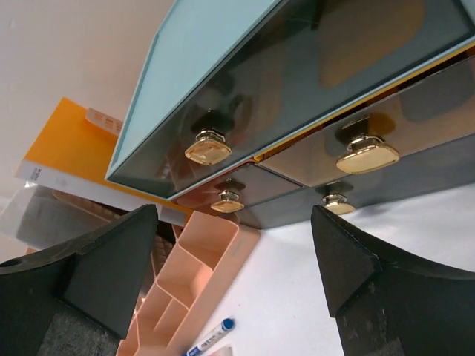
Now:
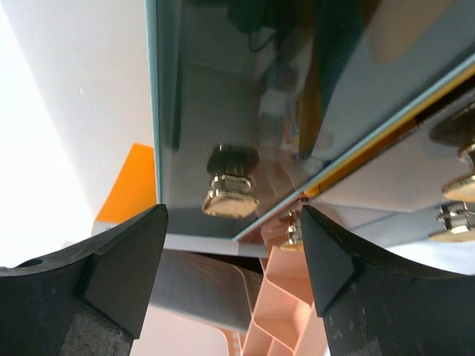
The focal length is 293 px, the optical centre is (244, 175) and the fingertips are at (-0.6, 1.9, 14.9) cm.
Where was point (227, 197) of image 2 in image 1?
[211, 144]
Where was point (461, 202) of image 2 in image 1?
[338, 185]
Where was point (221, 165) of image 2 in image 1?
[208, 124]
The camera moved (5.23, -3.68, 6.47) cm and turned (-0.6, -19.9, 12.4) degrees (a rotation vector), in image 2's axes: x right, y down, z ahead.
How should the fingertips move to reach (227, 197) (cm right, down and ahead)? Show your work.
Same point in image 1: (211, 144)
Lens distortion: small
Corrected for the turn = (211, 144) rotated by (0.6, 19.9, -12.4) degrees = (307, 137)
Disparity in x = 307 - 227 = 80 px
Pixels from centre = 307 - 244 = 63 px
Depth = (focal length · move right - pixels from centre · move ahead) / disparity = (293 · 5.23 - 63 · 6.47) / 80 = (1532.39 - 407.61) / 80 = 1124.78 / 80 = 14.1 cm
Right of the camera = (x - centre x) · depth / focal length = (227 - 244) · 14.1 / 293 = -0.8 cm
Down from the camera = (y - centre y) · depth / focal length = (197 - 175) · 14.1 / 293 = 1.1 cm
Offset = (right, down, depth) - fingertips = (-0.8, 1.1, 14.1) - (-0.6, 1.9, 14.9) = (-0.2, -0.8, -0.8) cm
Between the fingers? maybe
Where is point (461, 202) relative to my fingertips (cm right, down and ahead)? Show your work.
Same point in image 1: (338, 185)
Lens distortion: small
Corrected for the turn = (338, 185) rotated by (0.6, 19.9, -12.4) degrees = (469, 146)
Disparity in y = 146 - 202 = -56 px
Pixels from centre = 146 - 175 = -29 px
Depth = (focal length · move down - pixels from centre · move ahead) / disparity = (293 · (-3.68) - (-29) · 6.47) / (-56) = (-1078.24 - (-187.63)) / (-56) = -890.61 / (-56) = 15.9 cm
Right of the camera ≈ 12.0 cm
Down from the camera ≈ 1.4 cm
Offset = (right, down, depth) - fingertips = (12.0, 1.4, 15.9) - (-0.6, 1.9, 14.9) = (12.6, -0.5, 1.0) cm
Between the fingers? no
